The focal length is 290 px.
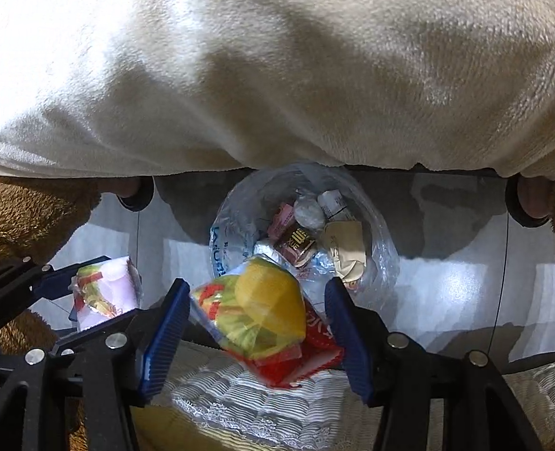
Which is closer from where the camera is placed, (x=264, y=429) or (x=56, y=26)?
(x=56, y=26)

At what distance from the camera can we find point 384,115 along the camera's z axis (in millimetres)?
93

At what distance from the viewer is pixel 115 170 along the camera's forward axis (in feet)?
0.664

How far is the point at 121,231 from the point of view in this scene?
68.0 centimetres

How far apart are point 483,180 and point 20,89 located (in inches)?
23.31

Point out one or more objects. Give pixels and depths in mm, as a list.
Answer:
- grey floor [448, 278]: 436 mm

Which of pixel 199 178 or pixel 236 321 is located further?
pixel 199 178

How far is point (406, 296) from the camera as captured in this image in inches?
18.14

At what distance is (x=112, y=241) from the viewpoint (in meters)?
0.694

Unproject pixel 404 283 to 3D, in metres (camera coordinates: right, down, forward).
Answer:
(0.220, 0.101, 0.463)

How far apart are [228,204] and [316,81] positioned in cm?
33.1

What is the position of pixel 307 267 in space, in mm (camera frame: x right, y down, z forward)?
(52, 73, 495)

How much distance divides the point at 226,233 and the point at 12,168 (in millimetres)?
303

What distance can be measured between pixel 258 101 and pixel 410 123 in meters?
0.057

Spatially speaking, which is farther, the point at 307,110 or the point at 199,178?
the point at 199,178

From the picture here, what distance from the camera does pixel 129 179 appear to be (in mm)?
478

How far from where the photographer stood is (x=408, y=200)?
460mm

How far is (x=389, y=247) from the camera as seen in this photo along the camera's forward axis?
12.79 inches
